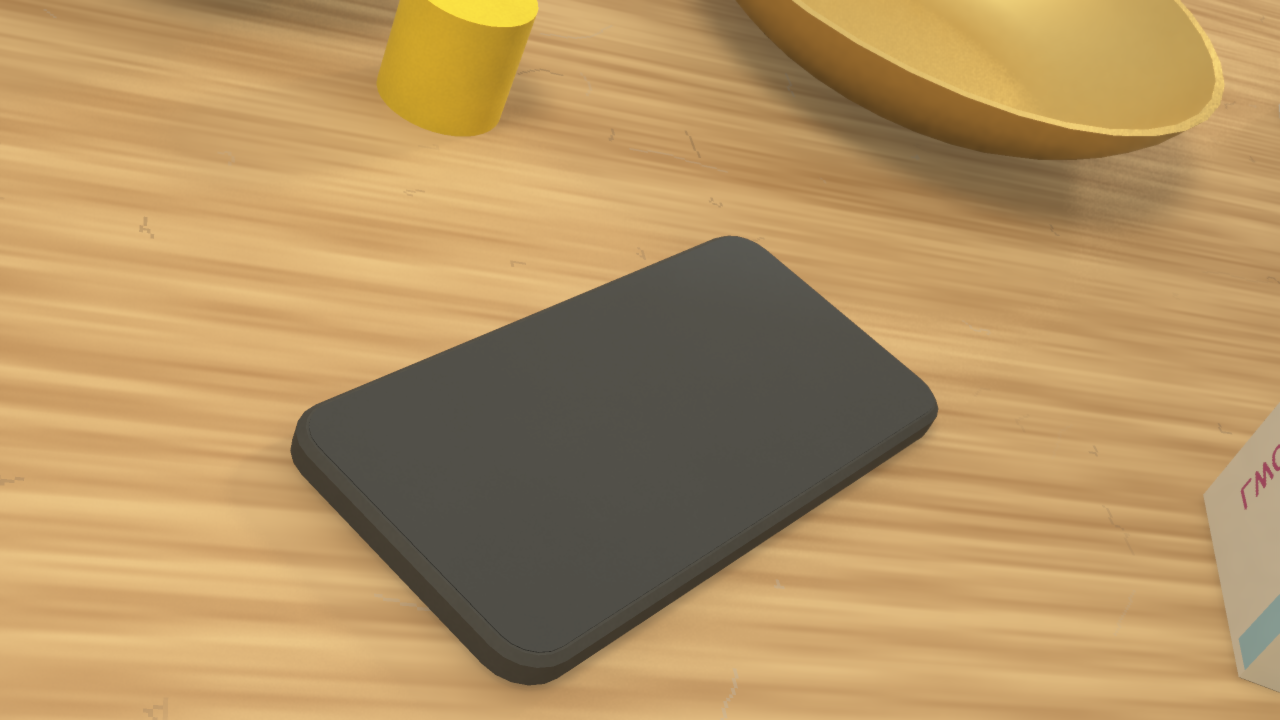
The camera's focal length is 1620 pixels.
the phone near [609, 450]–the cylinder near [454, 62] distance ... 11.4 centimetres
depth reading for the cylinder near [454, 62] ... 38.2 centimetres
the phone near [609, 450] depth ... 31.9 centimetres
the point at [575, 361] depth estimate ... 33.6 centimetres
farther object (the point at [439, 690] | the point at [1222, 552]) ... The point at [1222, 552]
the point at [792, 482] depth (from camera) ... 33.1 centimetres
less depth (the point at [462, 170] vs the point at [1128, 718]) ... The point at [1128, 718]
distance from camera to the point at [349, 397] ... 30.5 centimetres
